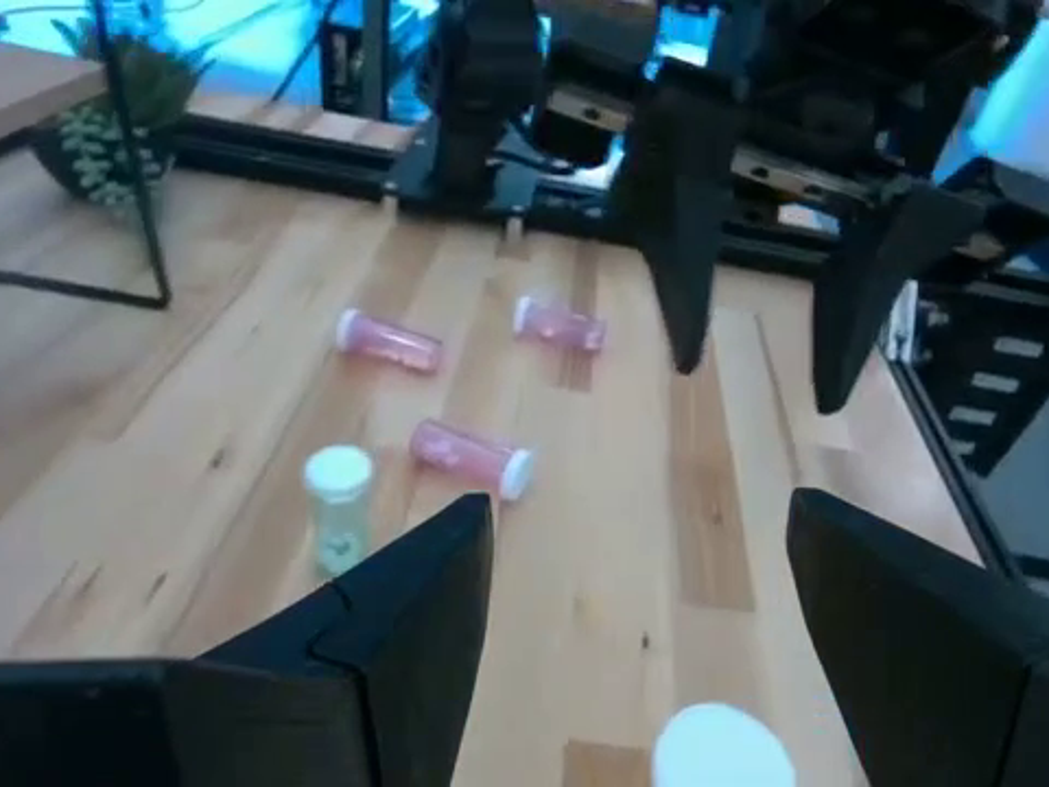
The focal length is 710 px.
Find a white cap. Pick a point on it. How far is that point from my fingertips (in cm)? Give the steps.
Where the fingertips would meet: at (641, 524), depth ≈ 11.0 cm
White cap: at (715, 746), depth ≈ 22.1 cm
Forward = object depth − fingertip depth = 22.1 − 11.0 = 11.1 cm
Right of the fingertips ≈ 3.4 cm
Down from the fingertips ≈ 9.0 cm
Straight-line distance = √(forward² + right² + down²) = √(11.1² + 3.4² + 9.0²) = 14.7 cm
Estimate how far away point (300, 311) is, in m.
0.473
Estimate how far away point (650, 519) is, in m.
0.382
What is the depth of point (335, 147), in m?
0.639
